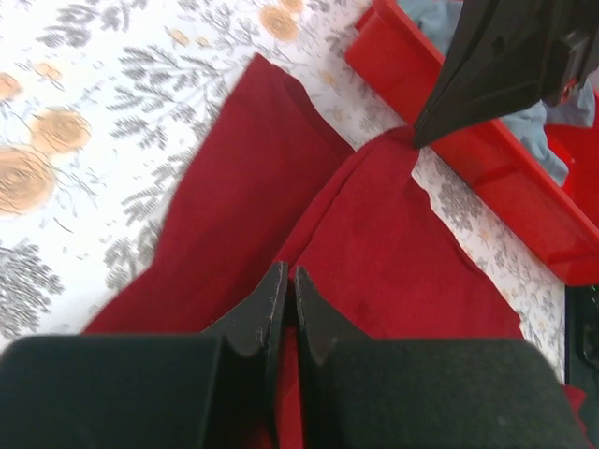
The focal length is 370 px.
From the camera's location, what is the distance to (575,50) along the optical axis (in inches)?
7.57

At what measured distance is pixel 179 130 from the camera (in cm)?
25.7

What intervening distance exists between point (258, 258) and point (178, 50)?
0.562 ft

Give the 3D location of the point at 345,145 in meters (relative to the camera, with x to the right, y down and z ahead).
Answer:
(0.048, -0.073, 0.327)

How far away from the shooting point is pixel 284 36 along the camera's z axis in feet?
1.119

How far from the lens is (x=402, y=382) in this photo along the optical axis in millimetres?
31

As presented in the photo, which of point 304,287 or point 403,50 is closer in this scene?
point 304,287

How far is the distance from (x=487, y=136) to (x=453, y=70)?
6.27 inches

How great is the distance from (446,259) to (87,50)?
1.123ft

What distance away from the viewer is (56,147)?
8.40 inches

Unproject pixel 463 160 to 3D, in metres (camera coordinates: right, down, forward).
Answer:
(0.185, -0.073, 0.394)

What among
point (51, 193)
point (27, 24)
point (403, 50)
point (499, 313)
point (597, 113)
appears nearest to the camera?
point (51, 193)

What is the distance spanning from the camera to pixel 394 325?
0.294 metres

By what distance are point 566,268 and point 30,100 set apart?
1.819ft

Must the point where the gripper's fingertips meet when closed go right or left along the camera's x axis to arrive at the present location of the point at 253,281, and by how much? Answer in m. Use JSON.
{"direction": "left", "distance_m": 0.024}

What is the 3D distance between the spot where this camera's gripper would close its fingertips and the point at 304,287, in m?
0.036

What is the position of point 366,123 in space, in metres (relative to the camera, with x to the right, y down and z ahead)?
(0.074, -0.103, 0.363)

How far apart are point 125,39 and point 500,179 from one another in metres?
0.369

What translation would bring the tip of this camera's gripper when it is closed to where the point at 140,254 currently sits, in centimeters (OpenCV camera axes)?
(-8.9, -0.2, 7.0)

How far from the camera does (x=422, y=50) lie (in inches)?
12.61

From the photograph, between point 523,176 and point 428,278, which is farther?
point 523,176

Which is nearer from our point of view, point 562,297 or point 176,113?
point 176,113

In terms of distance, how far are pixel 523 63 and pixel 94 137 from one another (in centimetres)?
26.2

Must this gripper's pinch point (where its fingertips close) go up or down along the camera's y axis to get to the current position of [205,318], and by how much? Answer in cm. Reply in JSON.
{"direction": "down", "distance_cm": 3.6}

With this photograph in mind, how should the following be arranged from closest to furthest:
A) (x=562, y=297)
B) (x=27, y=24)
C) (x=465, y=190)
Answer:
(x=27, y=24) < (x=465, y=190) < (x=562, y=297)

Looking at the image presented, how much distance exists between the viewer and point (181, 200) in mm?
232

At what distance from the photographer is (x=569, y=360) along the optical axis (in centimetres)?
42.1
